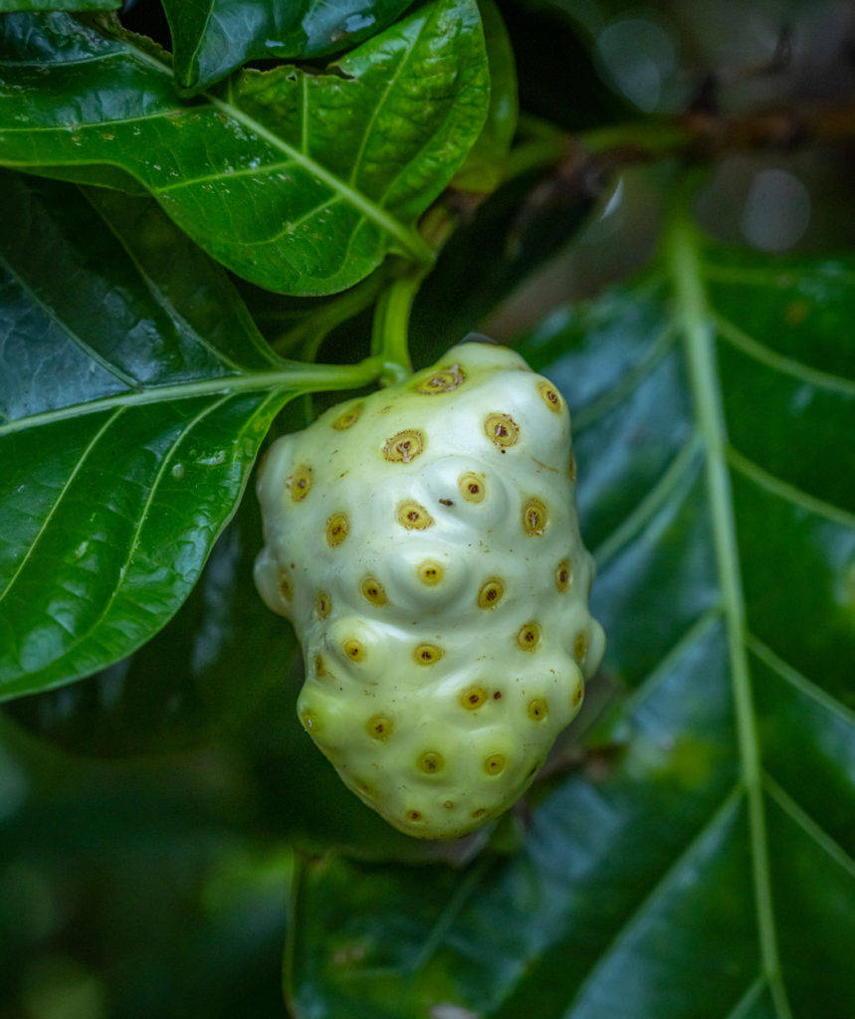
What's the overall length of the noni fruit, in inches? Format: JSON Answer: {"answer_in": 2.8}
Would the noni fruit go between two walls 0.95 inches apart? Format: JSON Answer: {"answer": false}
